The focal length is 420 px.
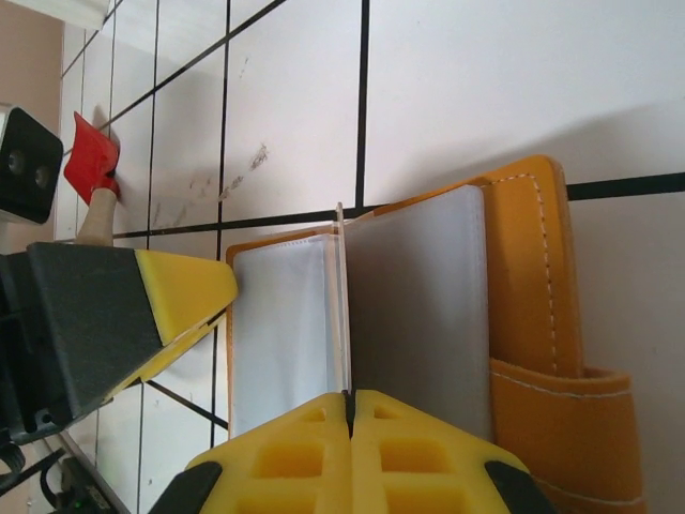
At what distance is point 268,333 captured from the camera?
0.163m

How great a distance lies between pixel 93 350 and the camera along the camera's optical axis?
14.2 centimetres

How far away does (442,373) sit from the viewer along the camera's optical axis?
9.8 cm

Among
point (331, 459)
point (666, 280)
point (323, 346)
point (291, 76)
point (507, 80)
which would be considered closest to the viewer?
point (331, 459)

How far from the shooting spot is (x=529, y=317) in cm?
8.2

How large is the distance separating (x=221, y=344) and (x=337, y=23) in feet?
0.517

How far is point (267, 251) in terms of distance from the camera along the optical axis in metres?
0.166

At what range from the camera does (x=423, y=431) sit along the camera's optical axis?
0.236ft

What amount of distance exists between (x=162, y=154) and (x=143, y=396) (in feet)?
0.542

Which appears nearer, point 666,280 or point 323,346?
point 666,280

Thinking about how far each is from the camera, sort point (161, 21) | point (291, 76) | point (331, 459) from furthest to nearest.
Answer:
point (161, 21), point (291, 76), point (331, 459)

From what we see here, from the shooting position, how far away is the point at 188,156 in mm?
250

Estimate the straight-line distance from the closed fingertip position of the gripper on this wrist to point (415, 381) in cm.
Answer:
2.0

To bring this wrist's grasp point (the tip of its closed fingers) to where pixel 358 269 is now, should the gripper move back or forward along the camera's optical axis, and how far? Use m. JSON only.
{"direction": "forward", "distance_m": 0.031}

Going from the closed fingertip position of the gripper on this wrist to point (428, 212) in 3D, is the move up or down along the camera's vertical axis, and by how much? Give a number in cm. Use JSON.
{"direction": "up", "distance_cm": 4.6}

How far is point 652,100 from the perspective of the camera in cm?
9.0

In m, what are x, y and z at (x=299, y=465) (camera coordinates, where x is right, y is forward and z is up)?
(-0.007, 0.072, -0.035)

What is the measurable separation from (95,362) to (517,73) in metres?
0.157

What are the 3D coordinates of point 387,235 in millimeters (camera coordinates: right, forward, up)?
(13, 116, 7)

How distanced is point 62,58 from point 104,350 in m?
0.530

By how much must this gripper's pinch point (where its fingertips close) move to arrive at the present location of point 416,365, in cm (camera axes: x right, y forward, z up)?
(1.6, 1.1, 0.9)

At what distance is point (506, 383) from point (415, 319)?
2.8 cm

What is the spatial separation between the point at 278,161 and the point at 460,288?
11.8 cm

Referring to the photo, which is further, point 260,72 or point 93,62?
point 93,62

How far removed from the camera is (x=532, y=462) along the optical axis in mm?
76

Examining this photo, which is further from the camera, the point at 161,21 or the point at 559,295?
the point at 161,21

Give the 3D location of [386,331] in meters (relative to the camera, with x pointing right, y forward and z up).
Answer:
(0.012, 0.114, -0.019)
